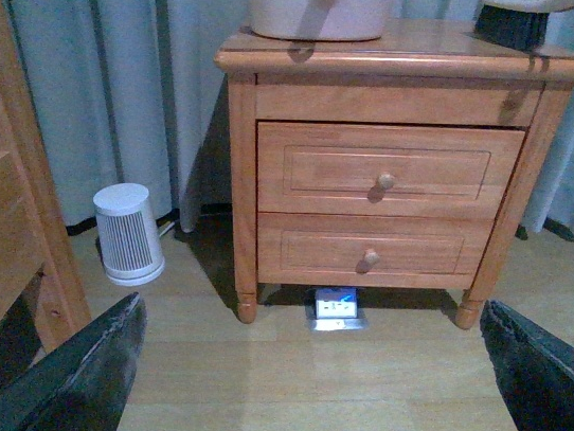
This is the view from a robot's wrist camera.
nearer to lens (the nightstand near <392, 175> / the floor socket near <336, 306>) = the nightstand
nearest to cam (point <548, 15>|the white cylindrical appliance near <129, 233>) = point <548, 15>
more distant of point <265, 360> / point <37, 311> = point <265, 360>
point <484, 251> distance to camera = 0.70 metres
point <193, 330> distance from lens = 0.79 metres
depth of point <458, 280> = 0.72 metres
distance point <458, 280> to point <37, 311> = 0.67 metres
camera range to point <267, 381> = 0.69 metres
